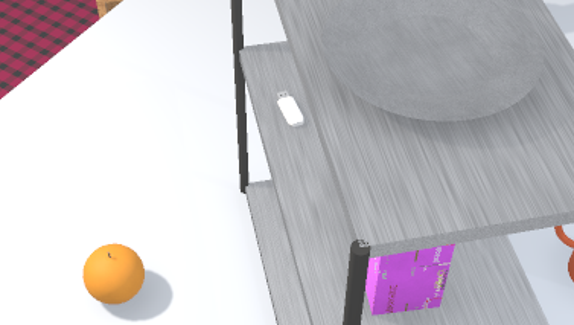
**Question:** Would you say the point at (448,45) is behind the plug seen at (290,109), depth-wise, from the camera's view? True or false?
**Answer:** false

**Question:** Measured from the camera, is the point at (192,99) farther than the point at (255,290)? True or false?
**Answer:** true

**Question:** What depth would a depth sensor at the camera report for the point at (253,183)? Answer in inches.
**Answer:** 48.7 in

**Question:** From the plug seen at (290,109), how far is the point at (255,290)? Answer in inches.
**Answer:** 10.8 in

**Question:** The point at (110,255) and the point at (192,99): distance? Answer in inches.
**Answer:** 14.2 in

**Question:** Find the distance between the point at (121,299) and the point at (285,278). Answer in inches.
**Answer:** 8.1 in

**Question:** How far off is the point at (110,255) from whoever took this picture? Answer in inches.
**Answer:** 42.5 in

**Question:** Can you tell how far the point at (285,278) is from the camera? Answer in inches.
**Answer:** 44.5 in

